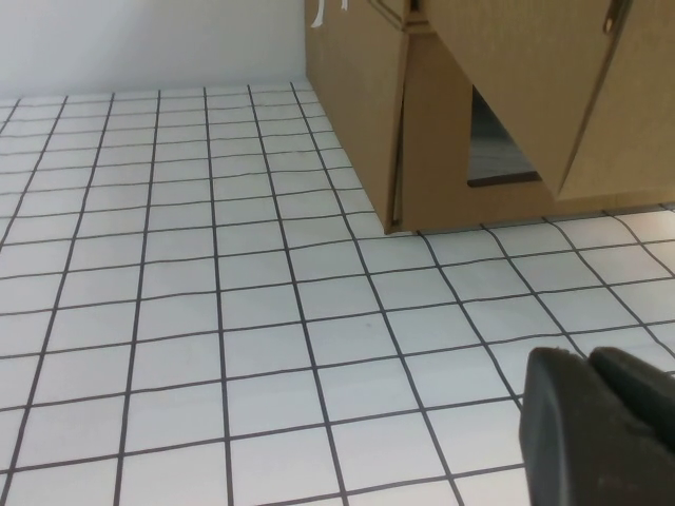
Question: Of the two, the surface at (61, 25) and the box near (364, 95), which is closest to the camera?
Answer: The box near (364, 95)

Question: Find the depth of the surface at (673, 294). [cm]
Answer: Around 39.7 cm

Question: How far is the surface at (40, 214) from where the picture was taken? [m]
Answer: Around 0.481 m

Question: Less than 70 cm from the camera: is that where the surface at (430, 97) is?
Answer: Yes

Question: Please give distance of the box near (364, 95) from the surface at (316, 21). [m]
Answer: Around 0.175 m

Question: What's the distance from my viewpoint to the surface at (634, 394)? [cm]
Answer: Around 9.6 cm

